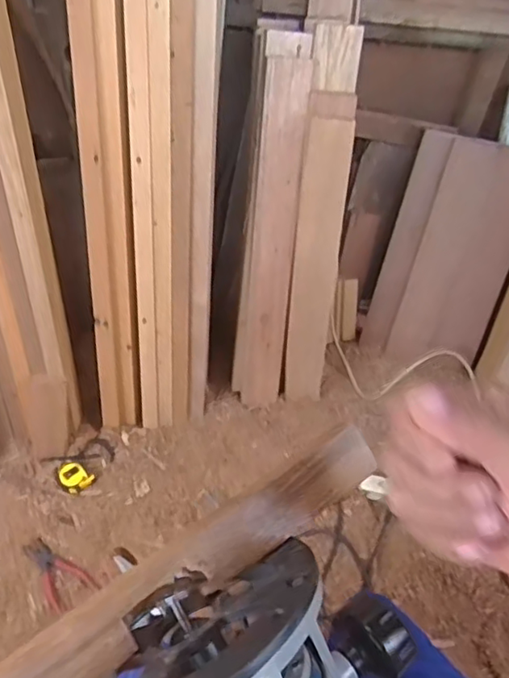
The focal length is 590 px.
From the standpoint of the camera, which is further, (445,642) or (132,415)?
(132,415)

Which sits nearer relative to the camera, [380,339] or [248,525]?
[248,525]

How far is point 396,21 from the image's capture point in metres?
1.21

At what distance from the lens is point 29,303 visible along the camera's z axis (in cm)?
115.8

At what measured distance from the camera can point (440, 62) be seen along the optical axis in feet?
4.31

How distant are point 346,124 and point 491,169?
44.2cm

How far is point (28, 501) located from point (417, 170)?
1167 mm

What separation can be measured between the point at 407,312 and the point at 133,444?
76.9 cm

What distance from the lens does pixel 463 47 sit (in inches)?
50.16

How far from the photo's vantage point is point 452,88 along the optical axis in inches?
53.25

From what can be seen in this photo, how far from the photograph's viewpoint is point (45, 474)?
4.357ft

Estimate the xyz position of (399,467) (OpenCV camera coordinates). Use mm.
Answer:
(70, 62, 286)

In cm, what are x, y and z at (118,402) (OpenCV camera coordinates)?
(-32.2, 15.1, 139.3)

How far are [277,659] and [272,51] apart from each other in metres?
1.08

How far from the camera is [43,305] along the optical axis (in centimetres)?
116.2

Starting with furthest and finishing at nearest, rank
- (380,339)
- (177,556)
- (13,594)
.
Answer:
(380,339)
(13,594)
(177,556)

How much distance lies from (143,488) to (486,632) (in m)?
0.78

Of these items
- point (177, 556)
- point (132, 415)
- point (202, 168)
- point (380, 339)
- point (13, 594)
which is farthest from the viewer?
point (380, 339)

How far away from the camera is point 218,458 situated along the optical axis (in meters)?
1.38

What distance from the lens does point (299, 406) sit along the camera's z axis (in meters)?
1.43

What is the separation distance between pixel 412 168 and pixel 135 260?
27.64 inches

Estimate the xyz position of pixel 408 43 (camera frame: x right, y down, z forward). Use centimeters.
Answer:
(33.4, -64.1, 130.6)

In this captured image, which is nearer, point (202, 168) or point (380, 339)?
point (202, 168)
